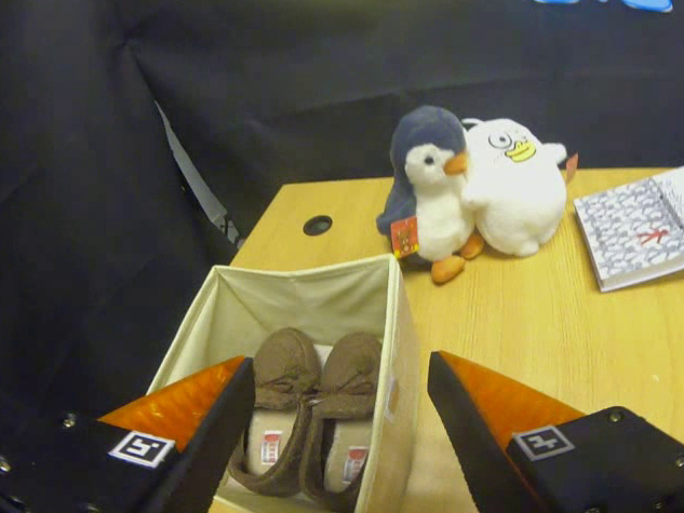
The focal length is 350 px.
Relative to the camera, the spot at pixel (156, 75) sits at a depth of 0.69 meters.
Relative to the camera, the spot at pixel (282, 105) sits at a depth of 0.71 meters.
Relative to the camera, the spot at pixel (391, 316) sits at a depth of 0.26 meters.
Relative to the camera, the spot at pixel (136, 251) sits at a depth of 0.76 meters.
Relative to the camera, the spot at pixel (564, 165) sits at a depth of 0.46 meters.
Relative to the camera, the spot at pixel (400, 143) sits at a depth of 0.37 meters.
